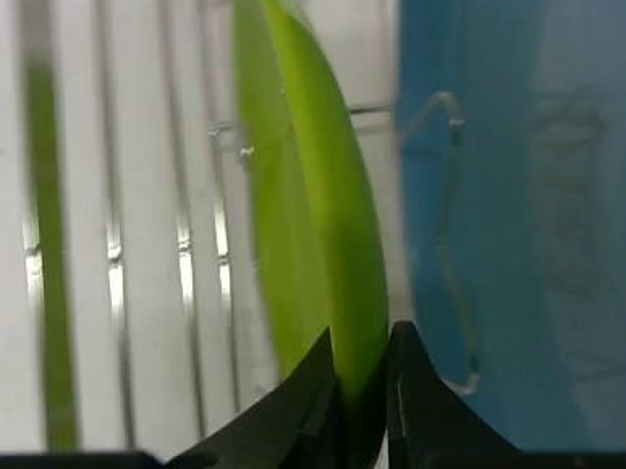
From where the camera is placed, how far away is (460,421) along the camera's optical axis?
0.277 ft

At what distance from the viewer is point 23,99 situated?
29.4 cm

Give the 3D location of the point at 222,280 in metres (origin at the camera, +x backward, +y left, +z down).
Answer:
(-0.269, 0.036, 0.019)

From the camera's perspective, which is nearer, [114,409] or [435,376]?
[435,376]

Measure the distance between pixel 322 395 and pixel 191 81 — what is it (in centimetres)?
20.4

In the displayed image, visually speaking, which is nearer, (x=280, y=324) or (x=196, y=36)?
(x=280, y=324)

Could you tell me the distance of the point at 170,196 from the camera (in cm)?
27.7

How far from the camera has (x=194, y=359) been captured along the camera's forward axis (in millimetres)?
268

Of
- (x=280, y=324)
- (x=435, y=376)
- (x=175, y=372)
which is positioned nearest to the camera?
(x=435, y=376)

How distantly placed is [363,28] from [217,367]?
15.2cm

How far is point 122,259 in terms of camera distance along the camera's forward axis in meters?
0.279

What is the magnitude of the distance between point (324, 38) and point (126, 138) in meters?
0.094

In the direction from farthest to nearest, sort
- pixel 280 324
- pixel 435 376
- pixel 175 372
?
pixel 175 372
pixel 280 324
pixel 435 376

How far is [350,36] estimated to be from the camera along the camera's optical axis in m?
0.266

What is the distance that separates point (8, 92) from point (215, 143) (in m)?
0.097

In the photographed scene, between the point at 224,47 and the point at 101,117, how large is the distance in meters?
0.061

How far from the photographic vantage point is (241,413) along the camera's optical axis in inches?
3.67

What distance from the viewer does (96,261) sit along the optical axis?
0.282 m

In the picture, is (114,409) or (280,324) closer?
(280,324)

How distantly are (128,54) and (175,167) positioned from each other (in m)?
0.054

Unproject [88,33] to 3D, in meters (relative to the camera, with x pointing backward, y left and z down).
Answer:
(-0.291, 0.096, -0.087)

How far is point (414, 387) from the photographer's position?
0.097m

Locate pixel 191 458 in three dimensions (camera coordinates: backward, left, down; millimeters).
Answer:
(-77, 14, 26)
